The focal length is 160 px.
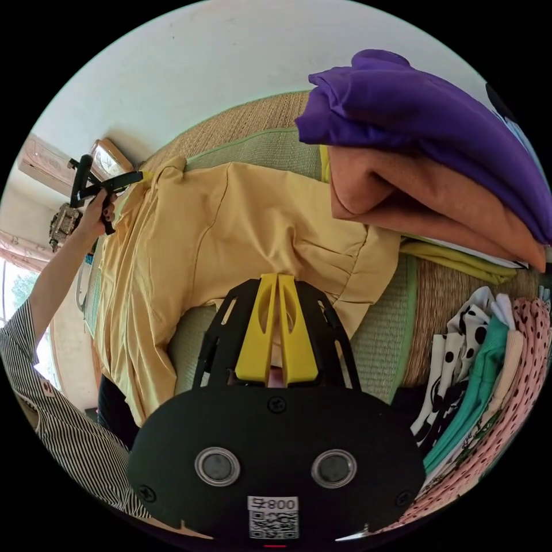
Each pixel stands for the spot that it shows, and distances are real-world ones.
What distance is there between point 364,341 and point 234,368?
0.14 m

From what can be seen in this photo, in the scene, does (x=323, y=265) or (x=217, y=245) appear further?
(x=217, y=245)

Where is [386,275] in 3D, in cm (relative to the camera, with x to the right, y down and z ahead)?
(10.2, -0.5, 13.3)

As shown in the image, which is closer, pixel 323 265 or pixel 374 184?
pixel 374 184

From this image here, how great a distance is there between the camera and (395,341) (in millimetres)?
133

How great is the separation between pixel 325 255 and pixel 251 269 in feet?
0.28

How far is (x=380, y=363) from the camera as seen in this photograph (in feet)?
0.44

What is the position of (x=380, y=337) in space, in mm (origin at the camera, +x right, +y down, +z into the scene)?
(104, 59, 140)

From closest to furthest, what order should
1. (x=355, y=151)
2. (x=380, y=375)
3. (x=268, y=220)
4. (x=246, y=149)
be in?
1. (x=355, y=151)
2. (x=380, y=375)
3. (x=268, y=220)
4. (x=246, y=149)

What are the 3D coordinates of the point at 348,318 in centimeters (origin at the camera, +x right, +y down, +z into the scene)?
(6.8, 3.8, 14.7)

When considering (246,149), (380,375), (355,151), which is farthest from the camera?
(246,149)

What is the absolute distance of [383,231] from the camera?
0.403 ft

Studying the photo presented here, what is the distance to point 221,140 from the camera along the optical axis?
292mm

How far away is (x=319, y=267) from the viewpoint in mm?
157

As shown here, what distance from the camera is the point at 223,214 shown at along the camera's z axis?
0.21 m

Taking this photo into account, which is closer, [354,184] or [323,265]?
[354,184]

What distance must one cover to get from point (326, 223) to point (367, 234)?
0.04m

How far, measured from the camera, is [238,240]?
0.20m

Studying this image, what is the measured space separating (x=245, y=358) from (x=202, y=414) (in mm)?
30

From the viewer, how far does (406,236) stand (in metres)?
0.12

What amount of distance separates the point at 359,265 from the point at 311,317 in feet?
0.28

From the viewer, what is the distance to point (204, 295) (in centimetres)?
20.6

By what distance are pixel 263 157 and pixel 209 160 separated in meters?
0.16
